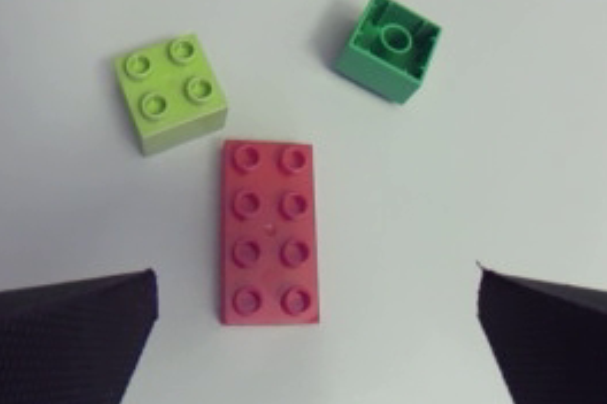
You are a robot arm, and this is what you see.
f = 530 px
Would you mind estimating how wide the red brick at (270, 232) is, in centimetres?
3.2
Measure the red brick at (270, 232) for me, longest side. Answer in centimetres.
6.2
Straight-line distance, the dark green brick at (392, 44) to the lime square brick at (173, 92), in centimetres?
8.9
What's the distance from my viewpoint to the lime square brick at (173, 92), in centimetres?
16.8
From where the camera stands, is the dark green brick at (392, 44) or the red brick at (270, 232) closer?
red brick
distance camera the table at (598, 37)
Answer in centimetres.
26.8
